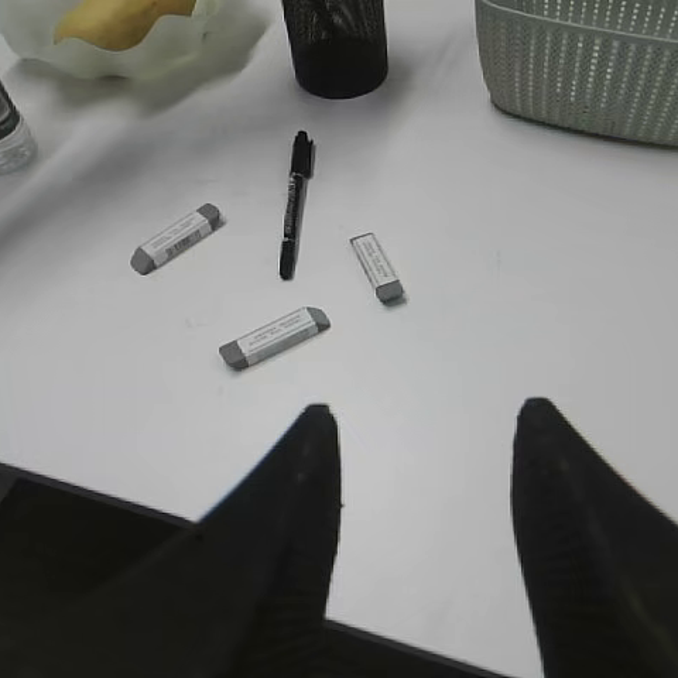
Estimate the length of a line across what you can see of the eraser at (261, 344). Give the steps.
Physical size ≈ 6.0 cm
Endpoints: (227, 361), (325, 314)
Size in pixels = √((325 − 227)² + (361 − 314)²) = 109 px
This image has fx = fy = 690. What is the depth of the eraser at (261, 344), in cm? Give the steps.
Depth = focal length × physical size ÷ size in pixels = 690 × 6.0 ÷ 109 = 38.0 cm
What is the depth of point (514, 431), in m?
0.360
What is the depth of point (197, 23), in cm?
52.9
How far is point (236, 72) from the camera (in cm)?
55.9
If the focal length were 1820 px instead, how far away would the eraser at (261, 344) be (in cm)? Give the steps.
Depth = focal length × physical size ÷ size in pixels = 1820 × 6.0 ÷ 109 = 100.2 cm
